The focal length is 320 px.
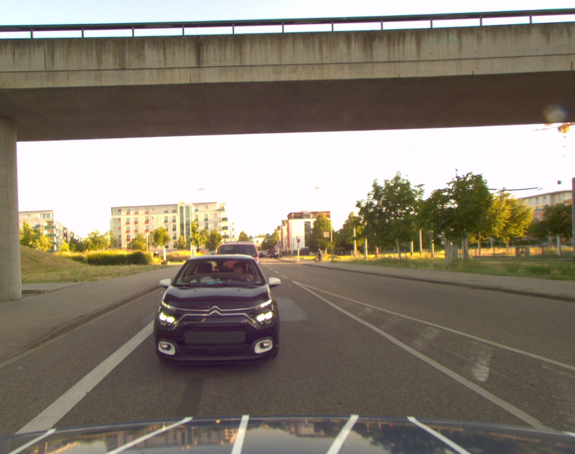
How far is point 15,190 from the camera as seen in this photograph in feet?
29.5

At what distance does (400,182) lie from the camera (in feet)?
101

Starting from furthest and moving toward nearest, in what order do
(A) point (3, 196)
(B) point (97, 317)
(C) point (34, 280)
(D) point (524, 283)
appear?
1. (C) point (34, 280)
2. (D) point (524, 283)
3. (A) point (3, 196)
4. (B) point (97, 317)

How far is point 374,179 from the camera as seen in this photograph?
30.3 m

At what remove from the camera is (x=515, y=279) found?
15.2 m

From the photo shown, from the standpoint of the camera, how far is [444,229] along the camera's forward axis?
22.0m

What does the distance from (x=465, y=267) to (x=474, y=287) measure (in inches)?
340

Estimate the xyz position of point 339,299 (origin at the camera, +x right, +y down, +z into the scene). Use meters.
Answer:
(1.61, 2.37, 10.60)

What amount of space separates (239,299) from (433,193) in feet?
65.6

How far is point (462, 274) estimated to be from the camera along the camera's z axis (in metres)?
18.1

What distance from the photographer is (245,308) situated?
4.07 m

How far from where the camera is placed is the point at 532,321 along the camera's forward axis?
304 inches

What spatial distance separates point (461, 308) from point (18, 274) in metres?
13.0

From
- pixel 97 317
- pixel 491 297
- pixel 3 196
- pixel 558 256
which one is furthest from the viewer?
pixel 558 256

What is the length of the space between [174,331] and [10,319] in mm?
5959

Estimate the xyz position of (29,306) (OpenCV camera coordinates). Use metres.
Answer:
(-7.54, 2.29, 8.35)

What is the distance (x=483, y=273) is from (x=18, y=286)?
784 inches

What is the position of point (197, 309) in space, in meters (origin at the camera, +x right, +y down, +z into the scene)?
(-1.15, 1.05, 3.88)

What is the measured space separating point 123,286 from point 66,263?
1812 cm

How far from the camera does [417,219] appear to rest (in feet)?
76.4

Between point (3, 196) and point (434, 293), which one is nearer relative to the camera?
point (3, 196)

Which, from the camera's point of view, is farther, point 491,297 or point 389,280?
point 389,280

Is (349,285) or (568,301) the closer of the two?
(568,301)
